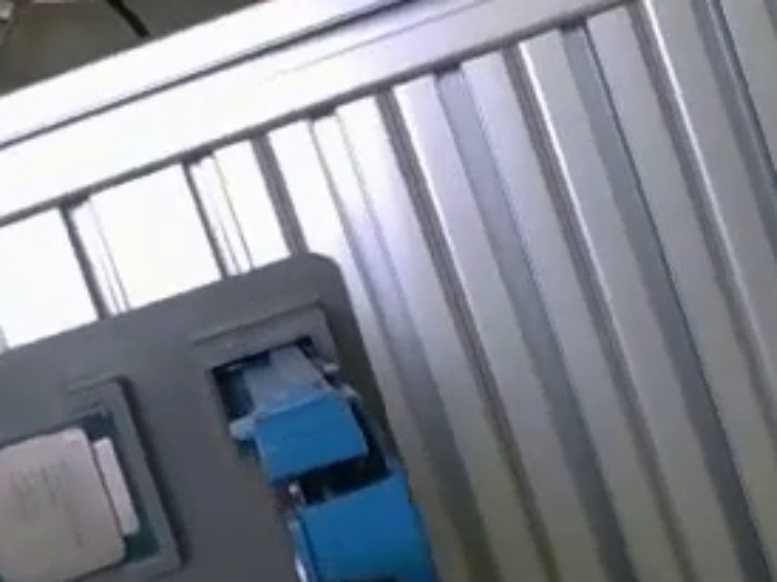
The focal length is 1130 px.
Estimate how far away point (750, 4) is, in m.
0.336
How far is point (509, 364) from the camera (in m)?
0.339
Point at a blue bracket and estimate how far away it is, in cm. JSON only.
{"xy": [353, 529], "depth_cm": 18.4}
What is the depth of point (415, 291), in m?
0.339
